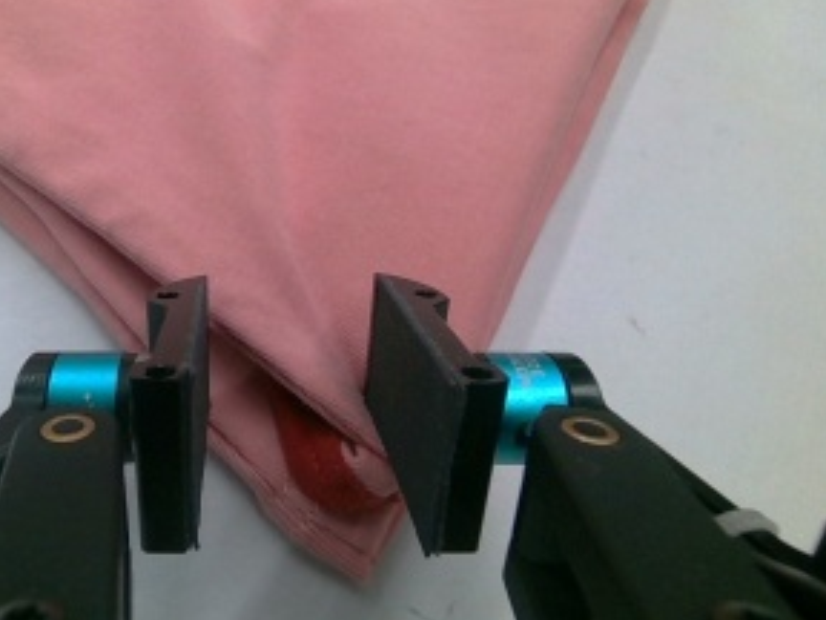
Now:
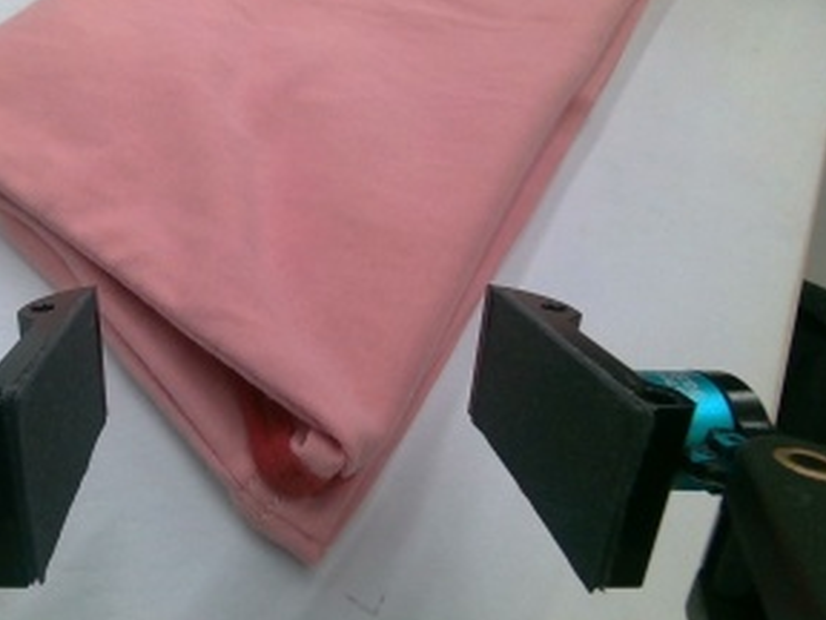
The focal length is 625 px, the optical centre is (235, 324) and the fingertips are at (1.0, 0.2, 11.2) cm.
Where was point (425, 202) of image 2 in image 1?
[473, 128]
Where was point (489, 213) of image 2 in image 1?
[546, 139]
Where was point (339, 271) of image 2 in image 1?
[378, 218]
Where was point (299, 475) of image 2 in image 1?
[349, 488]
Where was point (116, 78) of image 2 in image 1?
out of view
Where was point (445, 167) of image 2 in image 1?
[492, 85]
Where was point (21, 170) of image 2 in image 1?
out of view
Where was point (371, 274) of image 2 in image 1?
[416, 219]
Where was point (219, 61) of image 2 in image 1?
out of view
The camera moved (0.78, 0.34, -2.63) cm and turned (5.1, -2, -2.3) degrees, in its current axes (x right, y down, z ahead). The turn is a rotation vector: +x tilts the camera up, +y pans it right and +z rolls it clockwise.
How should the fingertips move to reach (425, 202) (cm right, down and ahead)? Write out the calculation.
Match in image 1: (473, 128)
Lens distortion: small
With the camera's turn undone = (473, 128) rotated by (-5.1, 2, 2.3) degrees = (499, 195)
Shift in x = 499 - 425 = 74 px
Pixels from centre = 499 - 235 = 264 px
Depth = (focal length * move right - pixels from centre * move ahead) / shift = (625 * 0.78 - 264 * (-2.63)) / 74 = (487.5 - (-694.32)) / 74 = 1181.82 / 74 = 16.0 cm
Right of the camera = (x - centre x) * depth / focal length = (425 - 235) * 16.0 / 625 = 4.9 cm
Down from the camera = (y - centre y) * depth / focal length = (202 - 324) * 16.0 / 625 = -3.1 cm
From the fingertips = (right, down, depth) - fingertips = (4.9, -3.1, 16.0) - (1.0, 0.2, 11.2) = (3.9, -3.3, 4.8) cm
If I closed now, would that point be between the fingertips? no
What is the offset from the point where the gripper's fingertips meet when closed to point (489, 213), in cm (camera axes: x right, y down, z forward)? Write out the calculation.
Match in image 1: (546, 139)
Lens distortion: small
With the camera's turn undone = (546, 139) rotated by (-5.1, 2, 2.3) degrees = (573, 208)
Shift in x = 573 - 489 = 84 px
Pixels from centre = 573 - 235 = 338 px
Depth = (focal length * move right - pixels from centre * move ahead) / shift = (625 * 0.78 - 338 * (-2.63)) / 84 = (487.5 - (-888.94)) / 84 = 1376.44 / 84 = 16.4 cm
Right of the camera = (x - centre x) * depth / focal length = (489 - 235) * 16.4 / 625 = 6.7 cm
Down from the camera = (y - centre y) * depth / focal length = (213 - 324) * 16.4 / 625 = -2.9 cm
From the fingertips = (right, down, depth) - fingertips = (6.7, -2.9, 16.4) - (1.0, 0.2, 11.2) = (5.7, -3.1, 5.2) cm
If I closed now, would that point be between the fingertips? no
